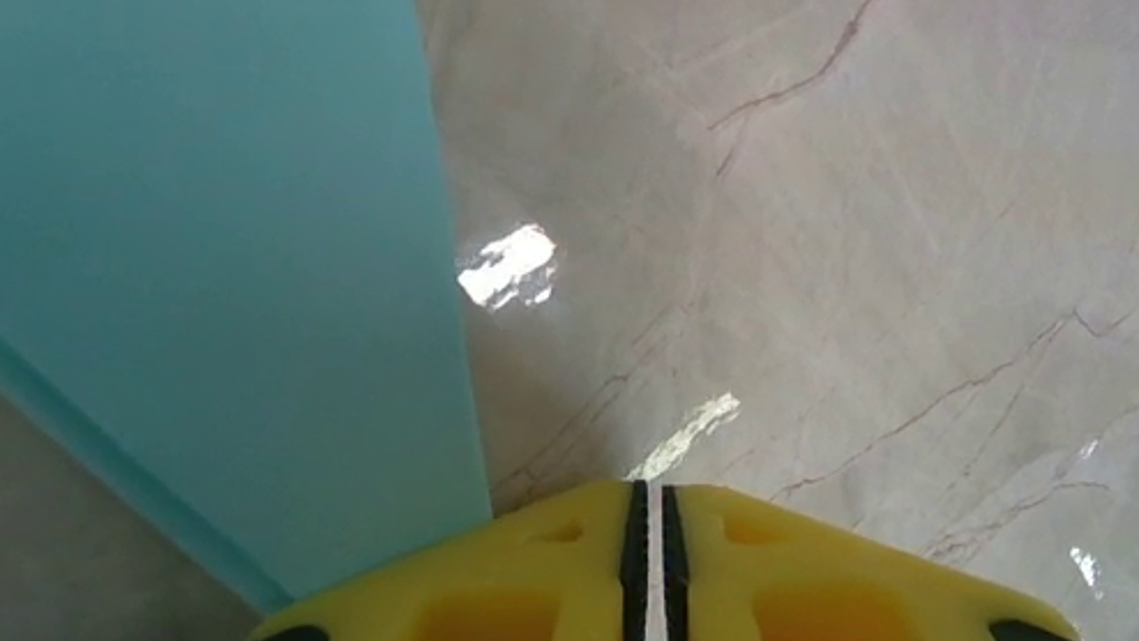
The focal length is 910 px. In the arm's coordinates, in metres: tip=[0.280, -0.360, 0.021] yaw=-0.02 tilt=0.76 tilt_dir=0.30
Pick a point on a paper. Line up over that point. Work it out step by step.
Paper: pixel (153, 93)
Going straight down, the gripper lands at: (627, 513)
Offset right in the picture: about -0.040 m
Offset up in the picture: about 0.049 m
Picture right, in the arm's axes = (cos(yaw), sin(yaw)) = (cos(-0.02), sin(-0.02)) = (1.000, -0.020)
Picture up, in the arm's axes = (-sin(yaw), cos(yaw)) = (0.020, 1.000)
Move = offset right * picture right + offset up * picture up = -0.040 * (1.000, -0.020) + 0.049 * (0.020, 1.000) = (-0.039, 0.050) m
Target = tip + move = (0.280, -0.360) + (-0.039, 0.050) = (0.241, -0.310) m
Distance to move = sqrt((-0.039)^2 + 0.050^2) = 0.063 m
Lined up before the move (within 0.02 m)? 0.063 >= 0.02, so no
